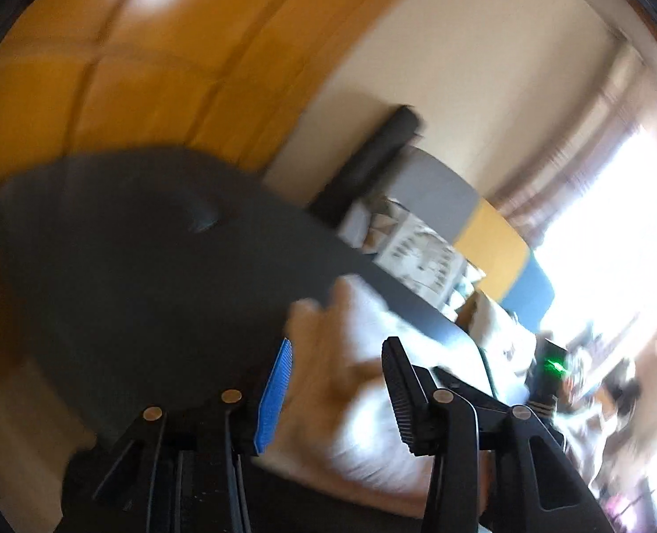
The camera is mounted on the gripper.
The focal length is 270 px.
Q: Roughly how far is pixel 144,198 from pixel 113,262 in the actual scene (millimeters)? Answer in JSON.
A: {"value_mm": 116}
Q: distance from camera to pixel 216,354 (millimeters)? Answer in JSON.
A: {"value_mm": 183}
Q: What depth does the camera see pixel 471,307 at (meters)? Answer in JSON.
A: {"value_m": 1.038}
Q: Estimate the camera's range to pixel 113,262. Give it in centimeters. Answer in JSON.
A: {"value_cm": 17.6}
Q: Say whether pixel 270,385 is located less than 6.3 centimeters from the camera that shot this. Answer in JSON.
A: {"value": false}
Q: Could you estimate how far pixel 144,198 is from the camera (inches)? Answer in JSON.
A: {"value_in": 10.1}
